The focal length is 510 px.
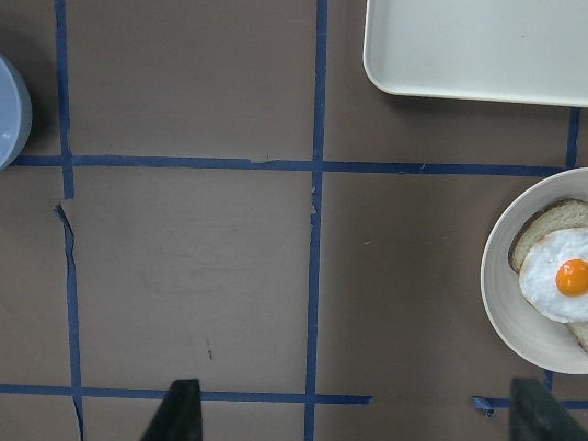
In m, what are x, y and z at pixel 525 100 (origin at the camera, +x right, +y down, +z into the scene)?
(0.212, -0.111, 0.457)

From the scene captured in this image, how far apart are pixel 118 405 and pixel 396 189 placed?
358 millimetres

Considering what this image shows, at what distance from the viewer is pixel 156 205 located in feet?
1.628

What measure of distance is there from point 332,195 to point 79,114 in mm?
251

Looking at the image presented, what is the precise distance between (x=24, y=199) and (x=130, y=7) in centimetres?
21.1

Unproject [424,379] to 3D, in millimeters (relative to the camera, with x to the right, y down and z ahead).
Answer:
(132, 161, 514)

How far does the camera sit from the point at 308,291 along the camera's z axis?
1.655ft

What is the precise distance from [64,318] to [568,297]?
489 millimetres

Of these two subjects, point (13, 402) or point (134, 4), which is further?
point (13, 402)

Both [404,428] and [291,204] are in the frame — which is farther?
[404,428]

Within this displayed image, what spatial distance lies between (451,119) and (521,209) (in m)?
0.106

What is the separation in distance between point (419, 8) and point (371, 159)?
0.468ft

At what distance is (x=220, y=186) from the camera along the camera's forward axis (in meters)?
0.490

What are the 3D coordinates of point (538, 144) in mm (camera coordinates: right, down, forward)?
(231, -71, 471)

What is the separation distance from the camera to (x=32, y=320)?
0.521 metres

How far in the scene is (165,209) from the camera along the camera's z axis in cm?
49.6

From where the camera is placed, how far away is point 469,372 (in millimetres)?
511

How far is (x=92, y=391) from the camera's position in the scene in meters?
0.532

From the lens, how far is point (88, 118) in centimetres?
48.5

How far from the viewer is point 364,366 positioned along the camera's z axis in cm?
51.5

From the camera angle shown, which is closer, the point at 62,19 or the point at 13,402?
the point at 62,19
